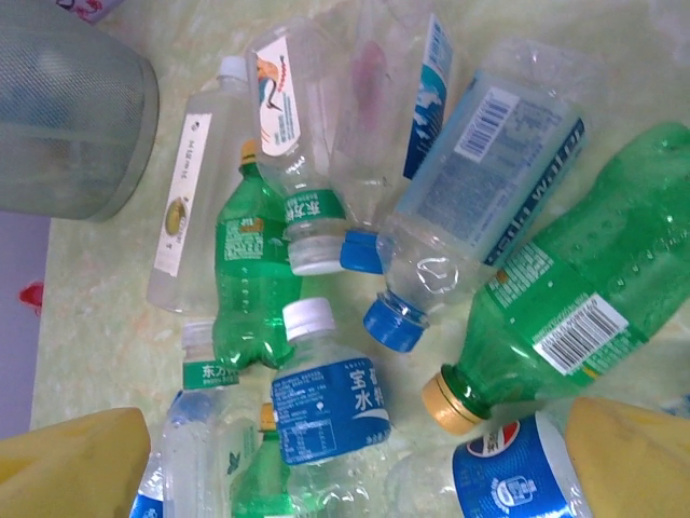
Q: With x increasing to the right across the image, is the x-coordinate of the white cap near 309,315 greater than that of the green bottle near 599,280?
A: no
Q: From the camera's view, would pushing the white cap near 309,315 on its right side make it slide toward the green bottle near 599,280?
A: no
